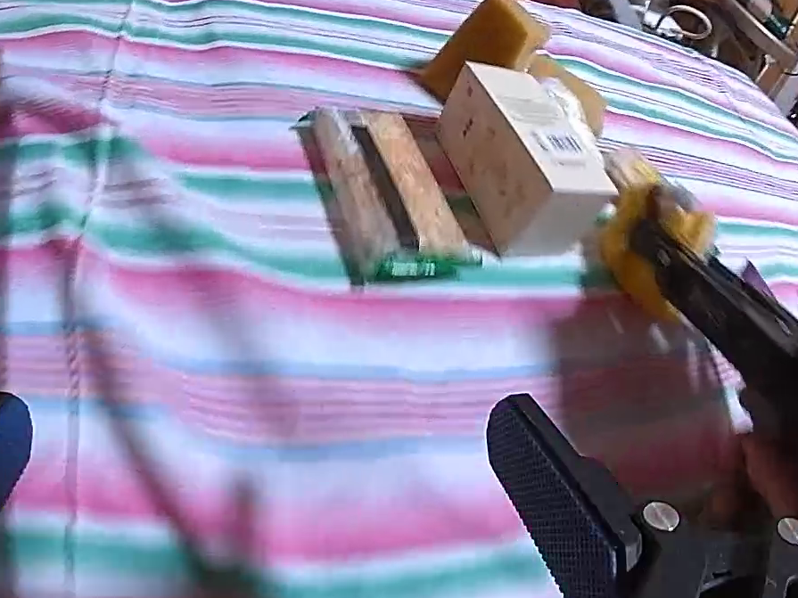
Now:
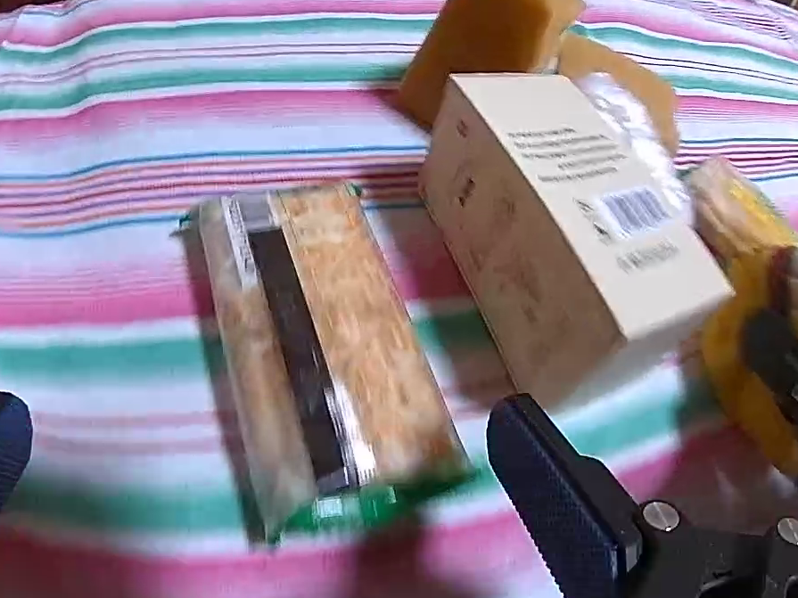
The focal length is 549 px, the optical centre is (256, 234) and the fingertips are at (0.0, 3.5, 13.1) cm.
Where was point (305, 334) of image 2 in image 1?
[385, 176]
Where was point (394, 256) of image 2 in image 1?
[423, 159]
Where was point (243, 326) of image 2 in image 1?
[349, 171]
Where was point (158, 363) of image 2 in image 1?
[288, 192]
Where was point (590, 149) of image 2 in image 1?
[542, 111]
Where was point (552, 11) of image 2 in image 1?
[528, 34]
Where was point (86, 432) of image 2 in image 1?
[246, 222]
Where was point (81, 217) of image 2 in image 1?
[223, 111]
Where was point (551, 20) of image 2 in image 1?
[527, 40]
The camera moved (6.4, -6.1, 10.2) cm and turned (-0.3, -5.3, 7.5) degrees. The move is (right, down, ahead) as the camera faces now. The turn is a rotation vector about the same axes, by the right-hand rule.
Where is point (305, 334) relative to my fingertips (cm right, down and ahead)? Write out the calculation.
Match in image 1: (385, 176)
Lens distortion: small
Corrected for the turn = (385, 176) rotated by (0.3, 5.3, -7.5) degrees = (431, 151)
Shift in y = 151 - 334 = -183 px
Pixels from centre = 151 - 234 = -83 px
Depth = (focal length * move down - pixels from centre * move ahead) / shift = (549 * (-6.1) - (-83) * 10.2) / (-183) = (-3348.9 - (-846.6)) / (-183) = -2502.3 / (-183) = 13.7 cm
Right of the camera = (x - centre x) * depth / focal length = (305 - 256) * 13.7 / 549 = 1.2 cm
Down from the camera = (y - centre y) * depth / focal length = (334 - 234) * 13.7 / 549 = 2.5 cm
Offset = (right, down, depth) - fingertips = (1.2, 2.5, 13.7) - (0.0, 3.5, 13.1) = (1.2, -1.0, 0.6) cm
Would closing now pinch that exact spot? maybe
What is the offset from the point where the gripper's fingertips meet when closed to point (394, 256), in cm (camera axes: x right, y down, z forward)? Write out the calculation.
Match in image 1: (423, 159)
Lens distortion: small
Corrected for the turn = (423, 159) rotated by (0.3, 5.3, -7.5) degrees = (468, 128)
Shift in y = 128 - 256 = -128 px
Pixels from centre = 128 - 234 = -106 px
Depth = (focal length * move down - pixels from centre * move ahead) / shift = (549 * (-6.1) - (-106) * 10.2) / (-128) = (-3348.9 - (-1081.2)) / (-128) = -2267.7 / (-128) = 17.7 cm
Right of the camera ≈ 4.6 cm
Down from the camera ≈ 0.7 cm
Offset = (right, down, depth) - fingertips = (4.6, 0.7, 17.7) - (0.0, 3.5, 13.1) = (4.6, -2.8, 4.6) cm
Would closing now pinch that exact spot? no
